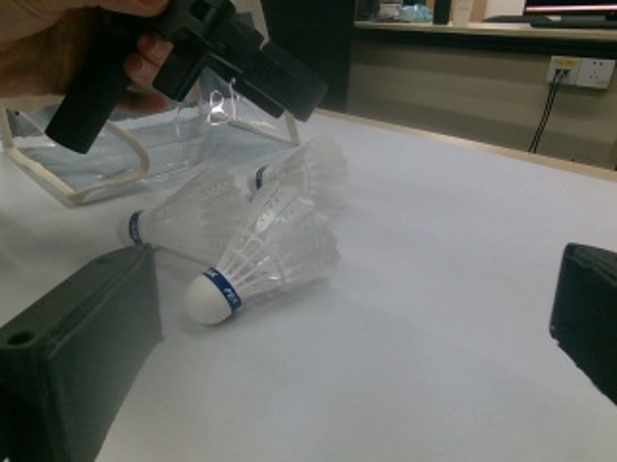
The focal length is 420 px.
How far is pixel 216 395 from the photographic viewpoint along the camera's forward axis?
17.6 cm

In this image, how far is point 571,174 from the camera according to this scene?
395 mm

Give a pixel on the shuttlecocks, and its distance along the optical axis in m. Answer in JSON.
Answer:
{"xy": [294, 253], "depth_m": 0.218}

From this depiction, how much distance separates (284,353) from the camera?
19.8cm

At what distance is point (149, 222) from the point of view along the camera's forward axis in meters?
0.261

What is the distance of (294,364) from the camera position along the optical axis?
0.626 feet

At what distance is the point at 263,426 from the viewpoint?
163 mm

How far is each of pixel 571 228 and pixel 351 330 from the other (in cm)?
20.0

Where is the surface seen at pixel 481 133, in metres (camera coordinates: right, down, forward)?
(0.647, -0.364, 1.550)

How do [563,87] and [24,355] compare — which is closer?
[24,355]

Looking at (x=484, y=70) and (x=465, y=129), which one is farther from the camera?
(x=465, y=129)

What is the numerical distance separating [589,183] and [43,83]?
1.407 feet

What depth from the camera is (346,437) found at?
0.515ft

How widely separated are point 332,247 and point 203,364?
87mm

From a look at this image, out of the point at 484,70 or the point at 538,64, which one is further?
the point at 484,70

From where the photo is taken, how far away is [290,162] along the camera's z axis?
0.307m

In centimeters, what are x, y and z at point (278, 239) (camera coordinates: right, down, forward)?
(-1.5, 0.4, 21.6)

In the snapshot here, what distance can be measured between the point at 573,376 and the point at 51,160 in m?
0.467
